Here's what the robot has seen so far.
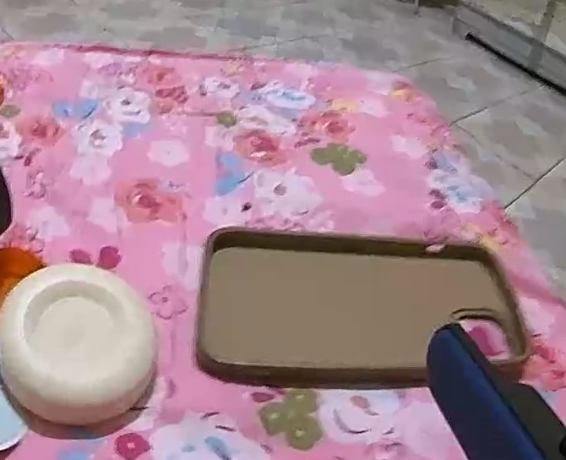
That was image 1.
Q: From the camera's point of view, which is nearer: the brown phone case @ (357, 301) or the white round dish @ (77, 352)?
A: white round dish
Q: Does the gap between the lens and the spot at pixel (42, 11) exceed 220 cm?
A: nope
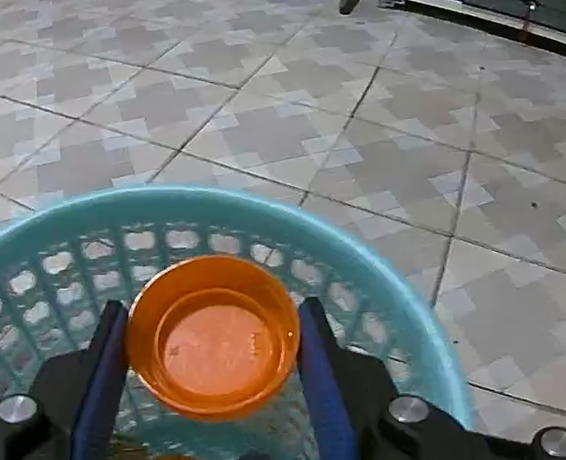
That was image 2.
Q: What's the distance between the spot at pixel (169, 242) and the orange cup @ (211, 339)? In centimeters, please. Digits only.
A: 16.4
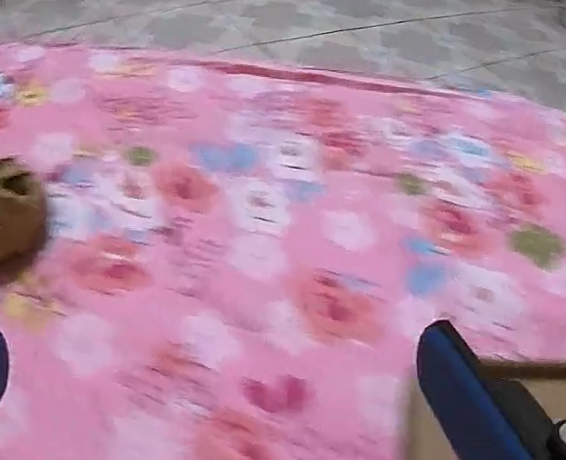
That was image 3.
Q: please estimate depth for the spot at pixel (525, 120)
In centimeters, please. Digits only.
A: 32.5
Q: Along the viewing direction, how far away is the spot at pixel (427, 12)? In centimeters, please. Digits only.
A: 164.2
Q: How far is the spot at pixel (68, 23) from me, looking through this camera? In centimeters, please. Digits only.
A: 132.4
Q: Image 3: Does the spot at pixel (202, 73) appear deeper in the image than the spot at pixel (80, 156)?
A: yep
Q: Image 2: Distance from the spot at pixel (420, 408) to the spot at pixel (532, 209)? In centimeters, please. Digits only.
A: 108.7
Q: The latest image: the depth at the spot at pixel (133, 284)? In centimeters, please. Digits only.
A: 20.6
